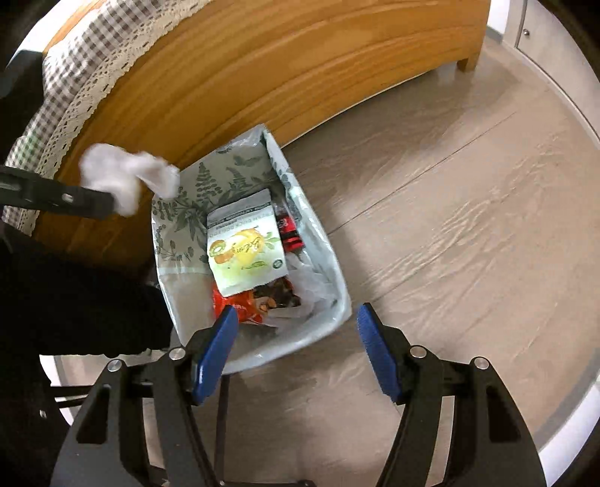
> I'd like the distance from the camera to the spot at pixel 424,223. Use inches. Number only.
15.3
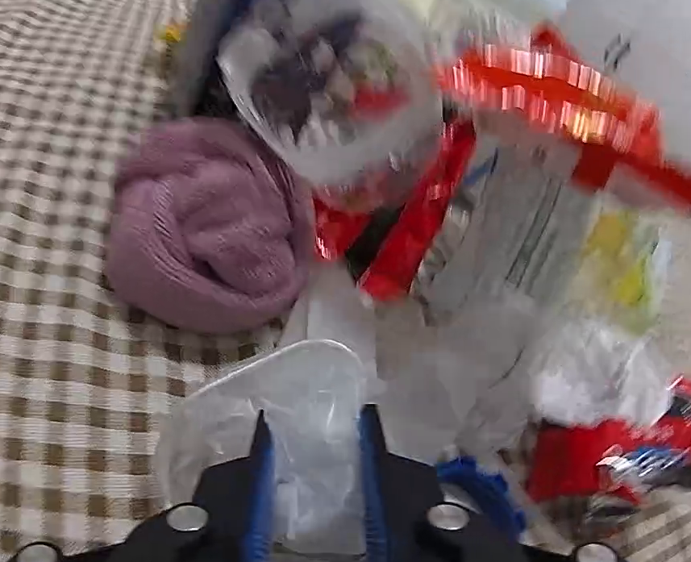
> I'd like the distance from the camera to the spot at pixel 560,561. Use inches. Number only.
2.8
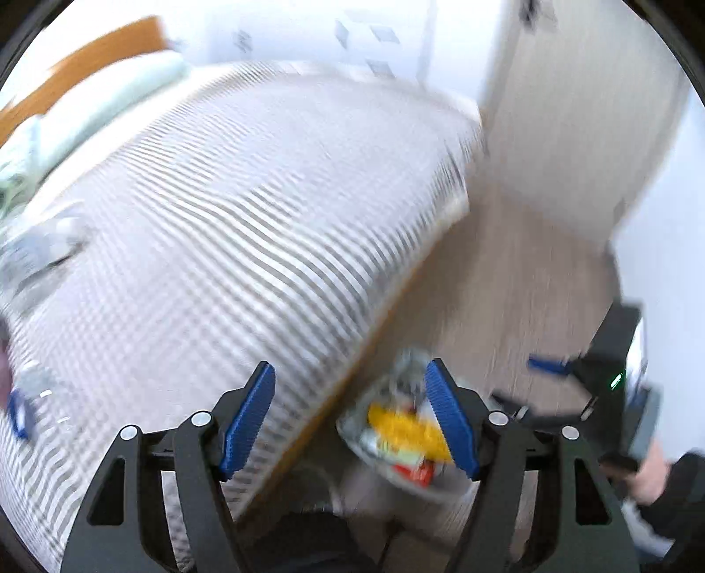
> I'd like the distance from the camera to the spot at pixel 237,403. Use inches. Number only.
3.4
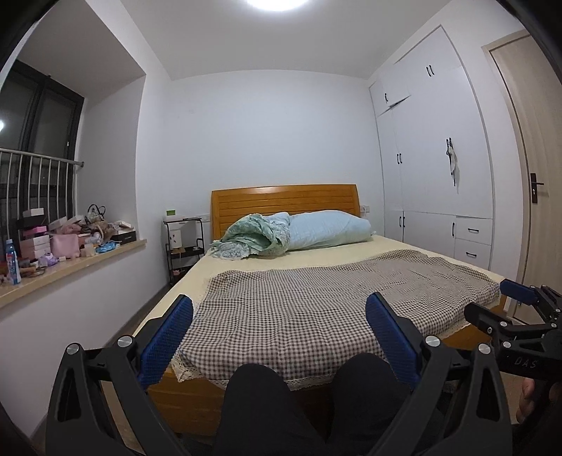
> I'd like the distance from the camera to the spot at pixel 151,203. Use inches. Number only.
74.6
